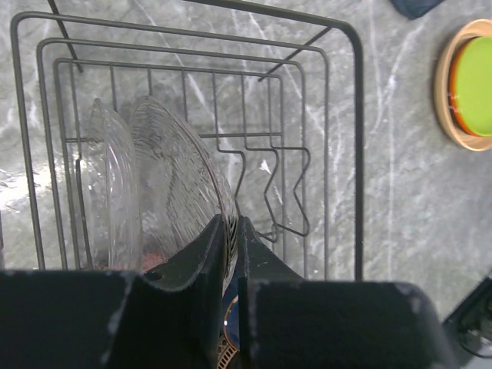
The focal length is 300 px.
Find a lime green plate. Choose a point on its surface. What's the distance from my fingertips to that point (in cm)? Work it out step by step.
Where the fingertips would meet: pixel (232, 222), depth ~ 14.9 cm
Lime green plate: pixel (470, 81), depth ~ 45.3 cm
Forward = object depth - fingertip depth = 45.3 - 14.9 = 30.4 cm
Right of the fingertips ~ 35.0 cm
Down from the fingertips ~ -17.8 cm
Straight-line distance = sqrt(forward**2 + right**2 + down**2) = sqrt(30.4**2 + 35.0**2 + (-17.8)**2) = 49.7 cm
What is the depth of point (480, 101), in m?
0.466
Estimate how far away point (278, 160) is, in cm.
35.2
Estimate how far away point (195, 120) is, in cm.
30.6
